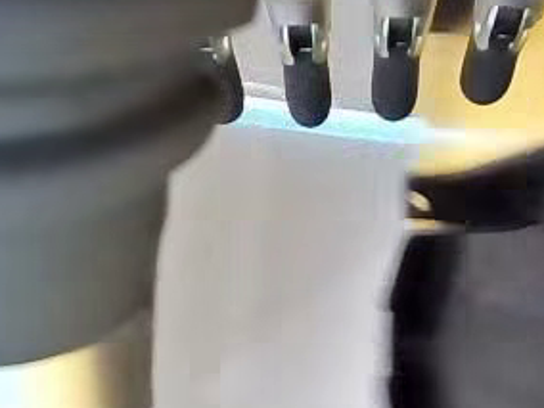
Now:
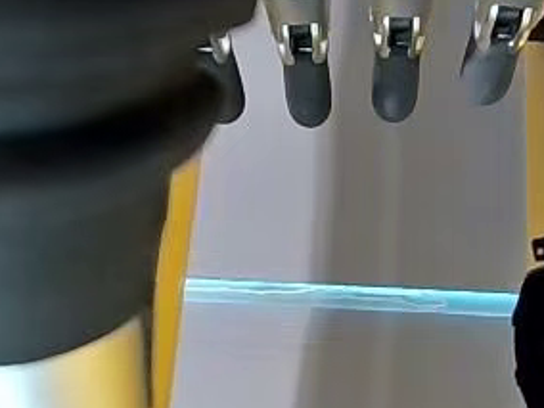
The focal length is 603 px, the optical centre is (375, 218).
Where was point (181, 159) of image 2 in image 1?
on the gripper
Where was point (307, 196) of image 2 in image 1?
out of view
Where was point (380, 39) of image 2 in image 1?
on the gripper
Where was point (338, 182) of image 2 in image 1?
out of view
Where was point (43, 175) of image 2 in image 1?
on the gripper
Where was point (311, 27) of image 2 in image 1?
on the gripper
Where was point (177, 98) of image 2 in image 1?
on the gripper
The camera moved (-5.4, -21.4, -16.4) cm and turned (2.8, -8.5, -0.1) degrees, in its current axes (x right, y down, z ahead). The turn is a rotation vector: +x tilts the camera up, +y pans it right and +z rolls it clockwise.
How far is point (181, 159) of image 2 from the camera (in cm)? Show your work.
Match in image 1: it moves with the camera, so can't triangulate
Depth ≈ 6.3 cm
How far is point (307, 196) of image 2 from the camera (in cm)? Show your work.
Match in image 1: out of view, so can't triangulate
Depth ≈ 83.5 cm
